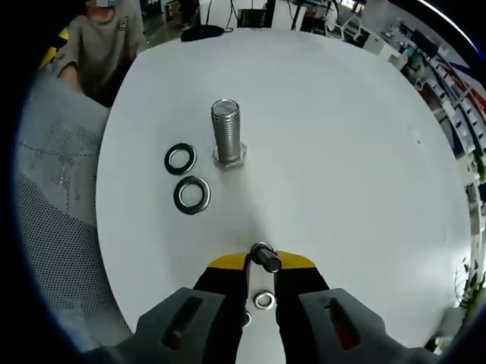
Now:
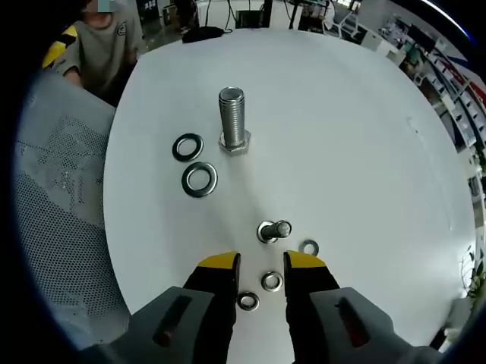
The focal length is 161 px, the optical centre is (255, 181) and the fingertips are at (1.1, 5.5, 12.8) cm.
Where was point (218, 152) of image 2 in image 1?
[212, 165]
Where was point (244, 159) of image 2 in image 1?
[239, 173]
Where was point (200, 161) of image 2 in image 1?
[192, 174]
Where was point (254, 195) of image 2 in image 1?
[249, 211]
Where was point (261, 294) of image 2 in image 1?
[253, 311]
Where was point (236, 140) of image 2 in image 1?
[231, 155]
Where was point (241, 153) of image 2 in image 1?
[236, 167]
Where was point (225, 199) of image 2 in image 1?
[218, 217]
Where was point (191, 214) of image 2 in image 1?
[184, 231]
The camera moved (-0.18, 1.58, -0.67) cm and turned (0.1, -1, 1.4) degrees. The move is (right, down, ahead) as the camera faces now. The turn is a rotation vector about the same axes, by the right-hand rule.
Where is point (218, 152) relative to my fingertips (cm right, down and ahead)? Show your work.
Same point in image 1: (212, 165)
Lens distortion: too large to triangulate
Depth: about 15.9 cm
Right of the camera: about -3.8 cm
Down from the camera: about -3.0 cm
From the fingertips = (right, down, depth) - fingertips = (-3.8, -3.0, 15.9) - (1.1, 5.5, 12.8) = (-4.9, -8.5, 3.1) cm
Is that point where the fingertips would close? no
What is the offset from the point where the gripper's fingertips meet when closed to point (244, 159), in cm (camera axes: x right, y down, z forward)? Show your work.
Same point in image 1: (239, 173)
Lens distortion: small
Without the rotation = (239, 173) rotated by (-0.1, 1, -1.4) degrees = (242, 174)
Disparity in y = 174 - 159 = 15 px
Pixels from centre = 174 - 181 = -7 px
Depth = (focal length * move down - pixels from centre * move ahead) / disparity = (161 * 1.58 - (-7) * (-0.67)) / 15 = (254.38 - 4.69) / 15 = 249.69 / 15 = 16.6 cm
Right of the camera = (x - centre x) * depth / focal length = (244 - 255) * 16.6 / 161 = -1.1 cm
Down from the camera = (y - centre y) * depth / focal length = (159 - 181) * 16.6 / 161 = -2.3 cm
From the fingertips = (right, down, depth) - fingertips = (-1.1, -2.3, 16.6) - (1.1, 5.5, 12.8) = (-2.2, -7.8, 3.8) cm
Is that point where the fingertips would close? no
